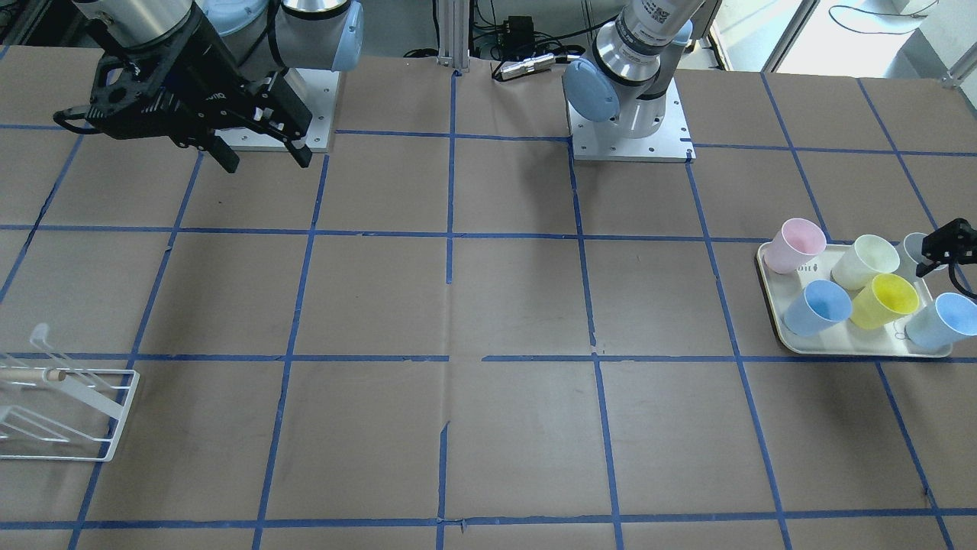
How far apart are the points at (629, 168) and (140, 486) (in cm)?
97.9
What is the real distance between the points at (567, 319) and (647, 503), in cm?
30.2
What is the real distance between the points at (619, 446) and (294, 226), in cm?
66.9
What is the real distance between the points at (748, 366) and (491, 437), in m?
0.437
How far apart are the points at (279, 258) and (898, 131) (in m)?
1.310
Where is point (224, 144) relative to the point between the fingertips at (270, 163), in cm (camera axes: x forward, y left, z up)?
-0.9, 4.6, 1.8
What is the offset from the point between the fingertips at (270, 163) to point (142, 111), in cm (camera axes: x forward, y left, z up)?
-17.6, 2.5, 0.0
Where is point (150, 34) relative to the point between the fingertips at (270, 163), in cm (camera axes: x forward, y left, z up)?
-16.6, 2.5, 6.3
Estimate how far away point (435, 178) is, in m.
1.035
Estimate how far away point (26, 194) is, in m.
0.971
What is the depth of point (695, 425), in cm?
81.9
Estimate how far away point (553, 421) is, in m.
0.809
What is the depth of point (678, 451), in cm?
79.7
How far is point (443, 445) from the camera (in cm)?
78.7
